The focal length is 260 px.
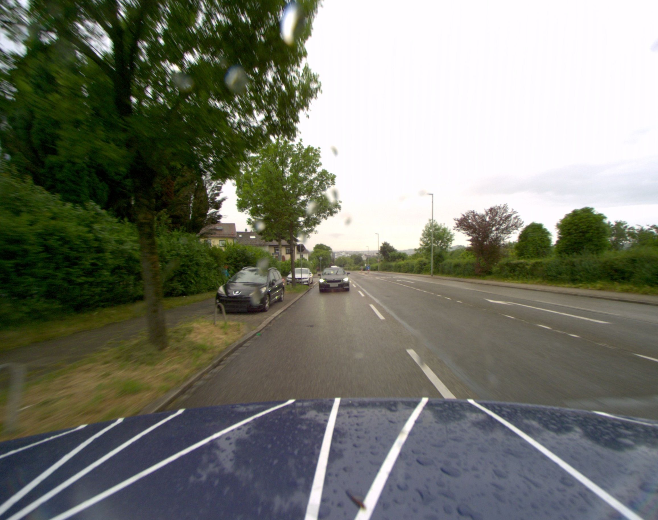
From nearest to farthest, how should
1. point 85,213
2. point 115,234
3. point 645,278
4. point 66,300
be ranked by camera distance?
point 66,300 → point 85,213 → point 115,234 → point 645,278

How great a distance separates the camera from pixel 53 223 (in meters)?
6.94

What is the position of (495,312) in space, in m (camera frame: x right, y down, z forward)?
(5.25, 1.65, 7.88)

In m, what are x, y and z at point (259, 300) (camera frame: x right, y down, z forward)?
(-2.25, 1.35, 8.55)

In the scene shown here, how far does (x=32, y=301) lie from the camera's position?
649 cm

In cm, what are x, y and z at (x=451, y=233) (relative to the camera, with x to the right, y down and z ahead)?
(1606, -349, 3345)

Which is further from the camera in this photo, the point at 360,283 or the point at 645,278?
the point at 360,283

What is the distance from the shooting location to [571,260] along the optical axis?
14.6 meters

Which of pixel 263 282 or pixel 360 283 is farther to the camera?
pixel 360 283

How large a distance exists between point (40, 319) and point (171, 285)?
17.2 ft

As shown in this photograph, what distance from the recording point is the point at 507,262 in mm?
20257

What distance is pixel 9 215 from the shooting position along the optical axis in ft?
20.8

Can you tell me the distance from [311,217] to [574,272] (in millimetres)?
15889

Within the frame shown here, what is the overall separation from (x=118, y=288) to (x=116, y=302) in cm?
48

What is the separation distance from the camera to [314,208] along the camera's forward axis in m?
17.4

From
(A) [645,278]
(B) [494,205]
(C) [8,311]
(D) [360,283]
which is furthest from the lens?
(B) [494,205]

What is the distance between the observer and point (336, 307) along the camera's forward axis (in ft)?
34.4

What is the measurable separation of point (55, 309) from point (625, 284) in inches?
852

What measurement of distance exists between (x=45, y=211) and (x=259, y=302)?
5.77 m

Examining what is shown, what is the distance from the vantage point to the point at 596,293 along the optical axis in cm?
1207

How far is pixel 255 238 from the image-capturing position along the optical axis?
53.8 metres

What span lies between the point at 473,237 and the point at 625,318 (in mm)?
20255

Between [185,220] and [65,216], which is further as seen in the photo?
[185,220]
